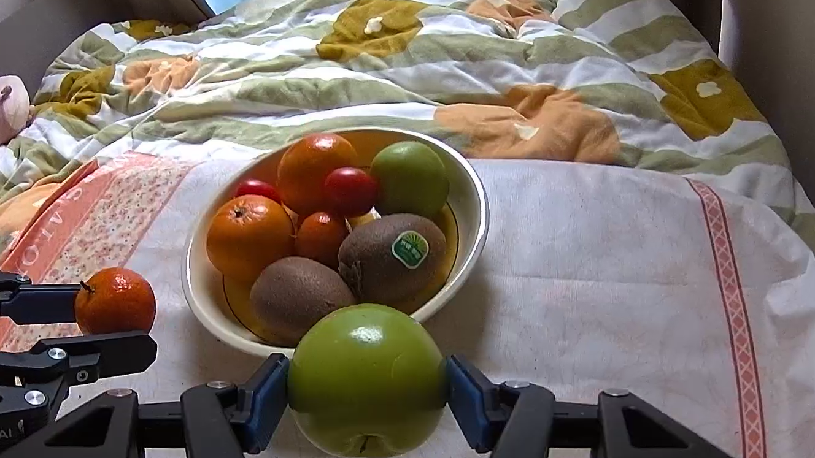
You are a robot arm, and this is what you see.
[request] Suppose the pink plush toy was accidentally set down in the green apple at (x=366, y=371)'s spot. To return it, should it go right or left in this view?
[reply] left
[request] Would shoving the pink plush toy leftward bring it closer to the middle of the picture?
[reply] no
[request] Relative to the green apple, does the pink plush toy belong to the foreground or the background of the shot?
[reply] the background
